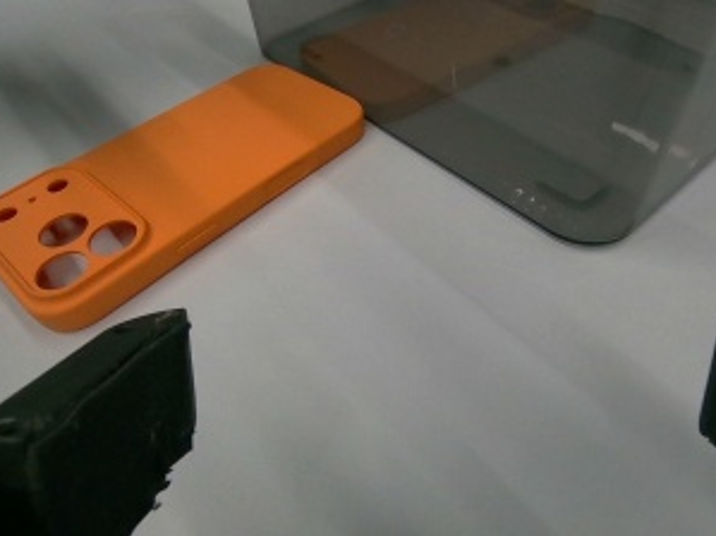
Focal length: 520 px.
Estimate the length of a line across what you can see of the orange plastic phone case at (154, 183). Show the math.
Physical size ≈ 14.9 cm
Edge pixels: (7, 286), (306, 79)
Apparent size = sqrt((306 - 7)^2 + (286 - 79)^2) = 364 px
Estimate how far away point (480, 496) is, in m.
0.134
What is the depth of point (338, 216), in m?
0.202
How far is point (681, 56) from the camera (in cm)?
13.6
